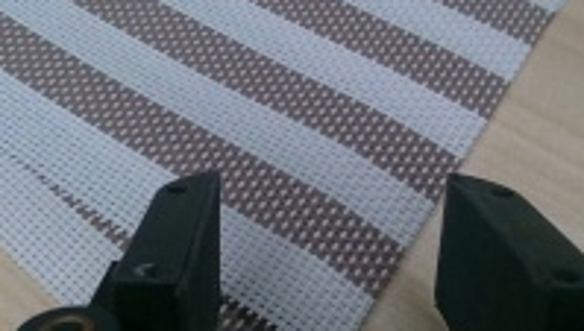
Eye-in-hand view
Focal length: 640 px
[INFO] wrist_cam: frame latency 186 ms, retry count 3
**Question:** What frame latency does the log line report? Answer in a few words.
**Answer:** 186 ms

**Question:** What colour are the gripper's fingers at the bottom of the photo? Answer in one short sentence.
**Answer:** The gripper's fingers are black.

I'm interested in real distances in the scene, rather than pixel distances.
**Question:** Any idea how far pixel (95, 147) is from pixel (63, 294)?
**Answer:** Close to 31 mm.

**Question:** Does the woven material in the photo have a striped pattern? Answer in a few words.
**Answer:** Yes, it is striped.

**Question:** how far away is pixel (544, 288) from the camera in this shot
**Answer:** Estimated at 68 mm.

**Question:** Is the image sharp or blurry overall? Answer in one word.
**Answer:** Blurry

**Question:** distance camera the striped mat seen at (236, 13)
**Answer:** Looks like 147 mm.

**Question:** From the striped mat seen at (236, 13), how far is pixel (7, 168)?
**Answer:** Best guess: 61 mm.

